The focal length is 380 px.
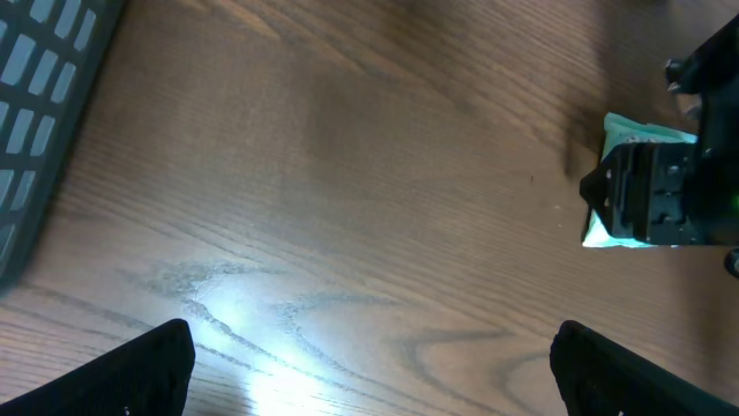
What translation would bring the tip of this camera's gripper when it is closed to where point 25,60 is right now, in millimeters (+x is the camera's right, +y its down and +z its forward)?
(-183, -112, 102)

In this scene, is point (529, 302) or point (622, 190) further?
point (529, 302)

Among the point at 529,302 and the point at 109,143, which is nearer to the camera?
the point at 109,143

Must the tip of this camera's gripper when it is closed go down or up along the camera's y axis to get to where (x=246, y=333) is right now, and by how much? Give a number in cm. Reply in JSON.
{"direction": "down", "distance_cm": 7.0}

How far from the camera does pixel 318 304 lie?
1.055 ft

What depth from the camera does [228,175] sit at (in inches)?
12.03

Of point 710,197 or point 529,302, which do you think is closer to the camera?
point 710,197

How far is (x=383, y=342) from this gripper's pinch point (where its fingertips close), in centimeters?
25.3

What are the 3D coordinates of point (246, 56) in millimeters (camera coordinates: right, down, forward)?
(-103, -125, 306)

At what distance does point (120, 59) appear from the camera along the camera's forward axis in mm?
289

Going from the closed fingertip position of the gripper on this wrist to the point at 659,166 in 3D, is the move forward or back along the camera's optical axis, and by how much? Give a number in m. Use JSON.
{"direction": "forward", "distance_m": 0.139}

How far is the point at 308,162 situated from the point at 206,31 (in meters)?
0.132

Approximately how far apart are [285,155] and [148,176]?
0.108 meters

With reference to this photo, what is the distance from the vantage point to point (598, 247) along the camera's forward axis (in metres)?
0.372

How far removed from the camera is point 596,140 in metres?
0.368

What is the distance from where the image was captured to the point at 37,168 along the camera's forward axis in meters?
0.248

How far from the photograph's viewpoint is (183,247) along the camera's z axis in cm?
30.1

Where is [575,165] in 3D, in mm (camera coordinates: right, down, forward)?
(199, -42, 364)

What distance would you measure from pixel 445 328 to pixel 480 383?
65 mm

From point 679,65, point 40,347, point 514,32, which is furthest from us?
point 514,32

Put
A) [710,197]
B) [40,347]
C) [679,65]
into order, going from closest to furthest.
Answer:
[710,197] → [679,65] → [40,347]

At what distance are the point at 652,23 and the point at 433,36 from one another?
23.7 cm

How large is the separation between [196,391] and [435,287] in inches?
8.64

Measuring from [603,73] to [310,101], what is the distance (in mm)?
290

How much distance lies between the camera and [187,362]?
0.310 feet

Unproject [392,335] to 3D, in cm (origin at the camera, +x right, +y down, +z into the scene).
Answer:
(1.8, 11.3, 33.4)

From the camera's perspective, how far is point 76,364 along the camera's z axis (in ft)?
0.945
